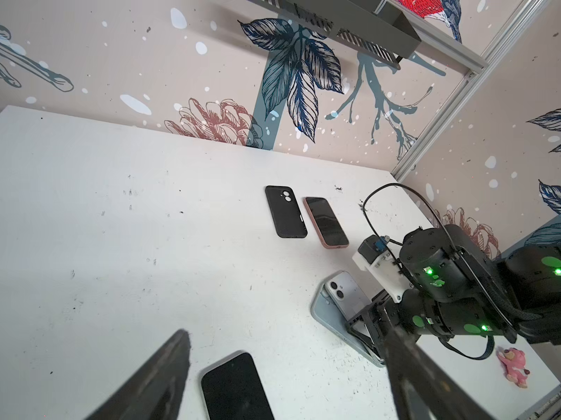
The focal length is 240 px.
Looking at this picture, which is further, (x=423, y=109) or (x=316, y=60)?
(x=423, y=109)

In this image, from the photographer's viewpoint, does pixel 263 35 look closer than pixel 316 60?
Yes

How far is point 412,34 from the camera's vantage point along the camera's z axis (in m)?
0.482

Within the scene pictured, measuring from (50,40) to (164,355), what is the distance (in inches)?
25.21

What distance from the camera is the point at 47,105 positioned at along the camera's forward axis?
0.516 meters

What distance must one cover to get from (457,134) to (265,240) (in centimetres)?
75.4

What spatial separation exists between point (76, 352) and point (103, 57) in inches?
19.97

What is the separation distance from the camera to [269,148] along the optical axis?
74.5 cm

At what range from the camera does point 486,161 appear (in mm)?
700

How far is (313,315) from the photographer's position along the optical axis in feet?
1.356

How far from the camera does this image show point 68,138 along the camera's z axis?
1.591ft

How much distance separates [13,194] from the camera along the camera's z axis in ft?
1.234

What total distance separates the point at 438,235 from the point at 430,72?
0.674 m

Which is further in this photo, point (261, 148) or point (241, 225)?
point (261, 148)

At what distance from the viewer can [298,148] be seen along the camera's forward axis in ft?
2.545

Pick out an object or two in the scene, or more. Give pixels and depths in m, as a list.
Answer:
- phone [350,293]: 0.473 m
- case [327,315]: 0.422 m
- small pink toy [515,366]: 0.475 m

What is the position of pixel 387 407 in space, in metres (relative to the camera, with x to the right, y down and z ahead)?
(0.163, 0.280, 0.360)

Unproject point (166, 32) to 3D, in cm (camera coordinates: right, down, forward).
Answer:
(-23.5, -34.4, 48.9)
